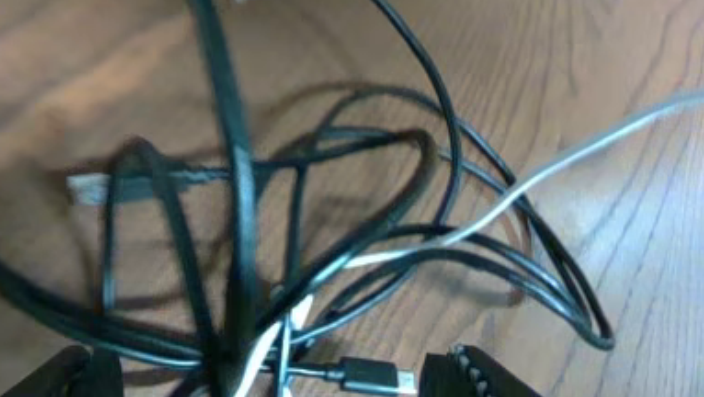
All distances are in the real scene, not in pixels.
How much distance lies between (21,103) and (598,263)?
298 millimetres

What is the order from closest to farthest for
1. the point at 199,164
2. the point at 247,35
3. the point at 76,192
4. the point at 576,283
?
the point at 76,192, the point at 199,164, the point at 247,35, the point at 576,283

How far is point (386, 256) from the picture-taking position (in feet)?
0.84

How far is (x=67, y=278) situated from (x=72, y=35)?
0.09 metres

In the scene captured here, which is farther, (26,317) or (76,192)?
(76,192)

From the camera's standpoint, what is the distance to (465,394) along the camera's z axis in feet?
0.30

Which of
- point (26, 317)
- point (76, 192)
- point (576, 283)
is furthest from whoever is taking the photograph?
point (576, 283)

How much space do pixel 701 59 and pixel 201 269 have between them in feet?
1.57

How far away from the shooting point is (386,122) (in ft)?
0.96

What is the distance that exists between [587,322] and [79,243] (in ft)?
0.81

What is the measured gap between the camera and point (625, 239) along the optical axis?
368mm

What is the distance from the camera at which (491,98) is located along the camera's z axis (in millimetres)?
345

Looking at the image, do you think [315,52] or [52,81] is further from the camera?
[315,52]

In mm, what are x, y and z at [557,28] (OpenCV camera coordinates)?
(136, -114, 414)

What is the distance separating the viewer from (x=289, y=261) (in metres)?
0.23

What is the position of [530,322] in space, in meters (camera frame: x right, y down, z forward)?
(0.083, 0.058, 0.299)

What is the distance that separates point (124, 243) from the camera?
20.0cm

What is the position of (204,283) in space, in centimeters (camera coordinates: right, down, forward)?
(-5.3, 3.1, 21.2)

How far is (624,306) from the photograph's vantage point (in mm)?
344

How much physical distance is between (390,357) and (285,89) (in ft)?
0.40

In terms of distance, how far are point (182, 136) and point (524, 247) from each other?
183mm

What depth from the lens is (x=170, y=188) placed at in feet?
0.69

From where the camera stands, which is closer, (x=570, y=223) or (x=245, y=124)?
(x=245, y=124)
